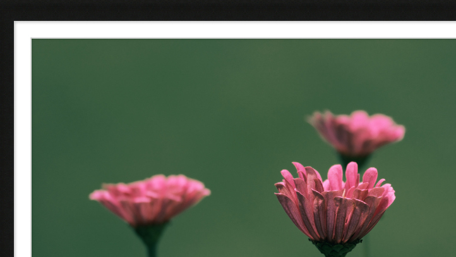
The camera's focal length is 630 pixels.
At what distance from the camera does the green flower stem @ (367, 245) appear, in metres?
0.384
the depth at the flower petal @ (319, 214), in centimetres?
28.1
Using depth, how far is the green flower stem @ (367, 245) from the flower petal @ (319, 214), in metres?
0.114
